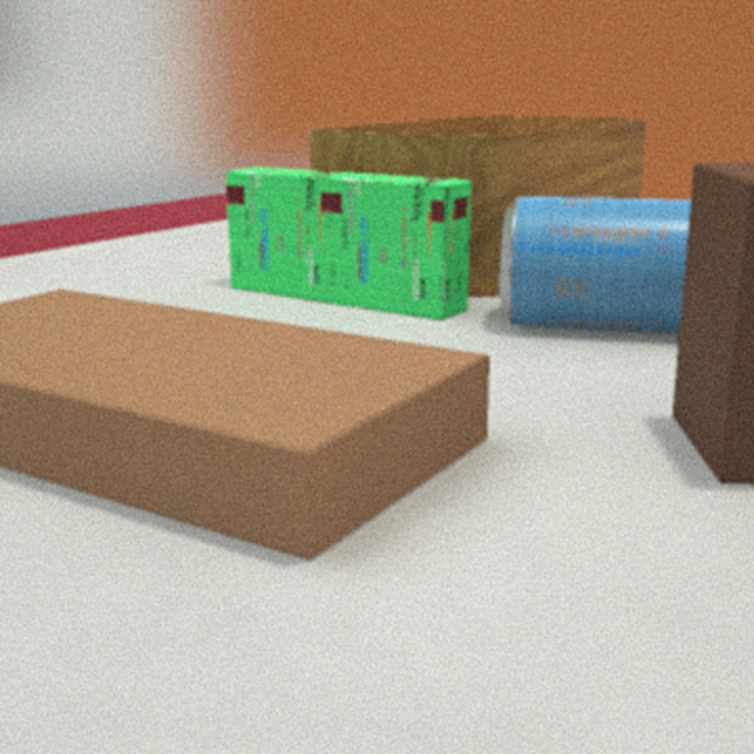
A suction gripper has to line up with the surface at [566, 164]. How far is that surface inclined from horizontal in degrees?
90
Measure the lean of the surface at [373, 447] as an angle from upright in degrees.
0
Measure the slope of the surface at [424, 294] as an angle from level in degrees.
90
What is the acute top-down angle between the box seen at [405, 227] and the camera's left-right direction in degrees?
34
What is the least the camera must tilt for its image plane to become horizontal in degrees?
73
